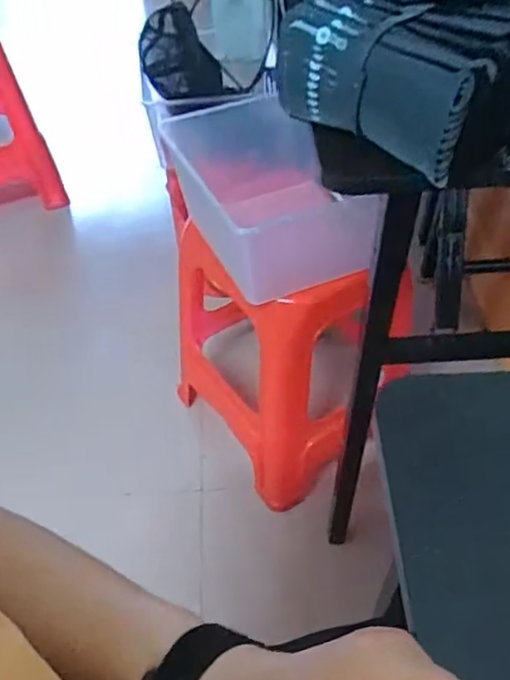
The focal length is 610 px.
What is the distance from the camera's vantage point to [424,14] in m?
0.59

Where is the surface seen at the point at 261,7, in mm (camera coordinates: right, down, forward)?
(19, -902, 1942)

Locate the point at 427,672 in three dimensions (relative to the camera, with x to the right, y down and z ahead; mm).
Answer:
(63, 122, 201)

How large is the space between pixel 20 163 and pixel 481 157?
1.36 meters

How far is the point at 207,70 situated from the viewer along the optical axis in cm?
133.0

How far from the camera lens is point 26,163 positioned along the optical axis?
166.6cm

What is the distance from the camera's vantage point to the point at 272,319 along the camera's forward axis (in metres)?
0.92

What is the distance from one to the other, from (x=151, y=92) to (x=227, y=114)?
153 millimetres

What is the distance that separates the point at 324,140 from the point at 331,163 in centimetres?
2.2

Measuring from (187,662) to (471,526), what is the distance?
0.36m

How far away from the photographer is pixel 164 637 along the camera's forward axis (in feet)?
0.91

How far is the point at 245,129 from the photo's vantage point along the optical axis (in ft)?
4.49

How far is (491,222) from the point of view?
1.35m

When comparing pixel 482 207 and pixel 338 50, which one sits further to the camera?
pixel 482 207

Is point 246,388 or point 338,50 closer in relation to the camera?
point 338,50

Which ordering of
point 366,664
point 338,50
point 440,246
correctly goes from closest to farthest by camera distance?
point 366,664
point 338,50
point 440,246

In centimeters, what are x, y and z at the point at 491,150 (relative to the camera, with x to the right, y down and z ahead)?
(21.7, -16.5, 60.3)

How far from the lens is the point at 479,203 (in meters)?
1.32

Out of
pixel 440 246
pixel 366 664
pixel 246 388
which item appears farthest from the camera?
pixel 246 388

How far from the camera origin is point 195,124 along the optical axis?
1.36 m

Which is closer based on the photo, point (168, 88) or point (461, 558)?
point (461, 558)

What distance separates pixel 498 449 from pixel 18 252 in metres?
1.64

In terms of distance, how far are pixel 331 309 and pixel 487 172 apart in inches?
13.07
